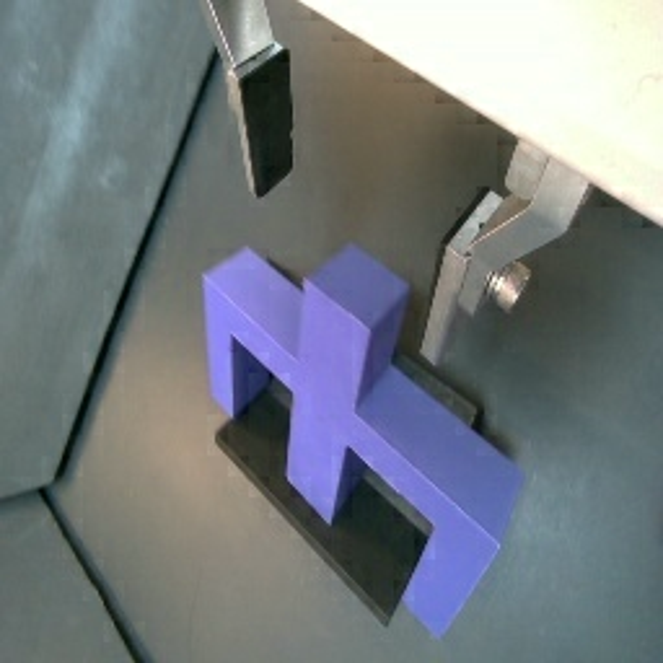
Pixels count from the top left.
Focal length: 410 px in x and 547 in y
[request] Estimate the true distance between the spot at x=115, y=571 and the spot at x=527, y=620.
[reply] Roughly 11.2 in in a straight line.
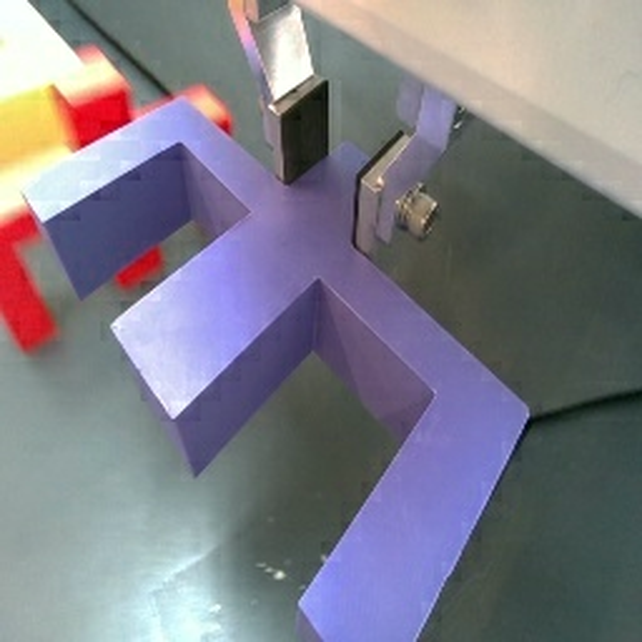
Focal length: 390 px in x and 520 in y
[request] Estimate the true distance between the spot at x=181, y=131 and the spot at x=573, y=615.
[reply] Roughly 8.1 in in a straight line.
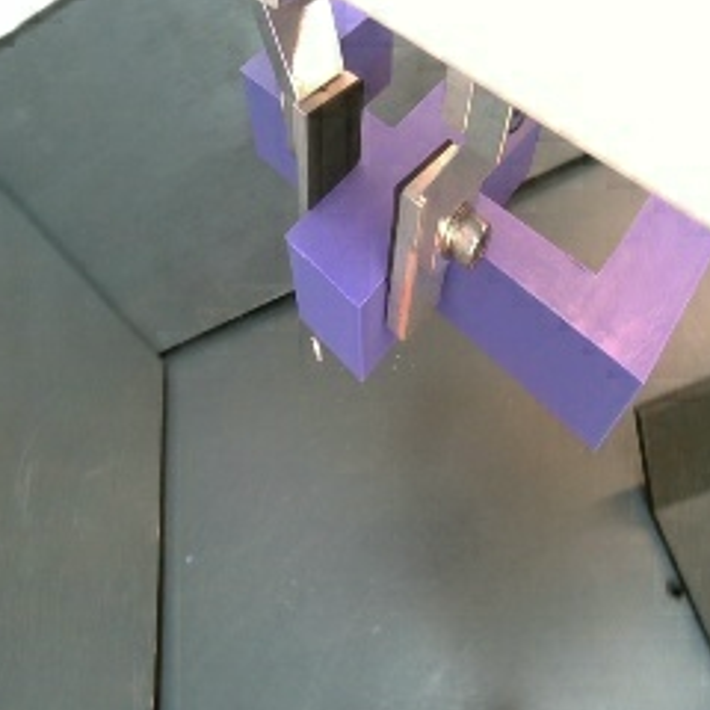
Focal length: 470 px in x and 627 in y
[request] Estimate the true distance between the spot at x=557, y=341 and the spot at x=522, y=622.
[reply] Roughly 5.4 in in a straight line.
